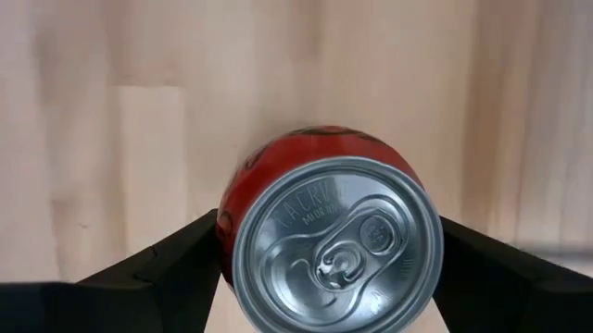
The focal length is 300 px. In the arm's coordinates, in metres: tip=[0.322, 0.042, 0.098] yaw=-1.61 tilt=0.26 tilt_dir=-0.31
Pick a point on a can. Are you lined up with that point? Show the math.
Can: pixel (330, 231)
Going straight down, the gripper lands at: (324, 219)
Gap right in the picture: about -0.004 m
Gap up in the picture: about 0.005 m (measured parallel to the ground, though from here the point appears below the landing spot)
Picture right, in the arm's axes = (cos(yaw), sin(yaw)) = (cos(-1.61), sin(-1.61)) = (-0.039, -0.999)
Picture up, in the arm's axes = (-sin(yaw), cos(yaw)) = (0.999, -0.039)
Move = gap right * picture right + gap up * picture up = -0.004 * (-0.039, -0.999) + 0.005 * (0.999, -0.039) = (0.005, 0.004) m
Target = tip + move = (0.322, 0.042) + (0.005, 0.004) = (0.327, 0.046) m
Length of the move = sqrt(0.005^2 + 0.004^2) = 0.006 m
Lined up (within 0.02 m)? 0.006 < 0.02, so yes
